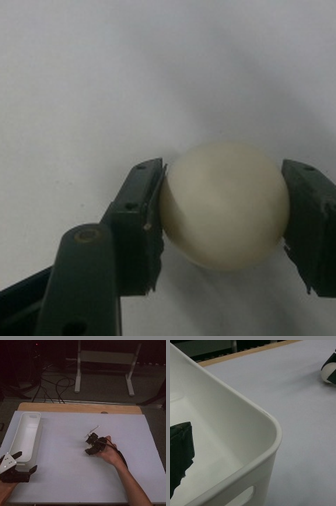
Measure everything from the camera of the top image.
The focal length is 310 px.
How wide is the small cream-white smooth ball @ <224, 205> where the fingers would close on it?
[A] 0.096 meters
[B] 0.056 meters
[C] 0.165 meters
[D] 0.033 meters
[D] 0.033 meters
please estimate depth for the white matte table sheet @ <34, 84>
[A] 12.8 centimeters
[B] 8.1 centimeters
[A] 12.8 centimeters
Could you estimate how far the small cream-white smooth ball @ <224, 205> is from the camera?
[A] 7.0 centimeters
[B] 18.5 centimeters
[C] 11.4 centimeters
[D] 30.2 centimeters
[A] 7.0 centimeters
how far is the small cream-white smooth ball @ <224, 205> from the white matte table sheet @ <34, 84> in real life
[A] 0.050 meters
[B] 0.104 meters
[B] 0.104 meters
